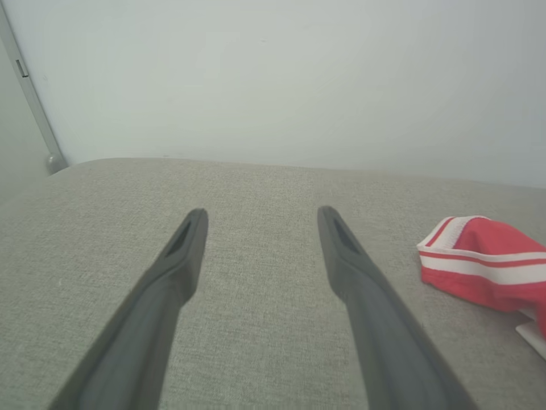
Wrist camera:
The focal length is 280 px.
### Give me the depth of the spot at pixel (205,358). In mm, please. A rough figure will do. Digits only.
178

### In three-dimensional space, how far apart are the spot at pixel (153,189) and the spot at pixel (79,89)? In mm, please. A rough figure will do. Digits only.
457

### For this image, determine the depth of the spot at pixel (153,189). In mm, please. A rough figure will do. Digits only.
349

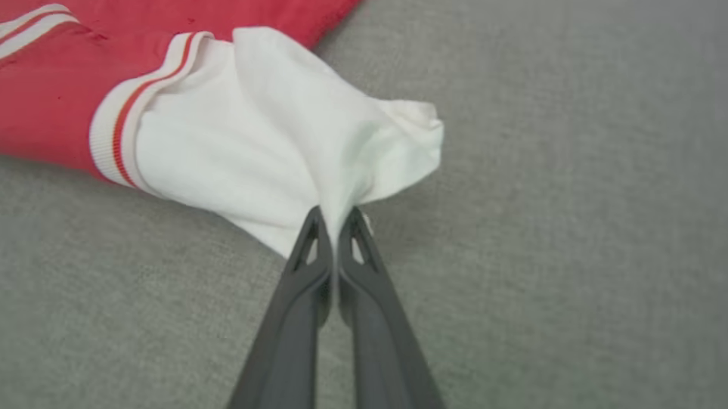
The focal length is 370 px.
### Give me the depth of the spot at pixel (657,158). In mm, please. A rough figure will do. Digits only.
197

### In three-dimensional space, how far apart are the spot at pixel (556,202) and the spot at pixel (171,155)? In mm, please. A rough figure will do. Digits only.
170

### For this image, determine the depth of the spot at pixel (108,10). In mm, please. A rough figure will do. Digits only.
205

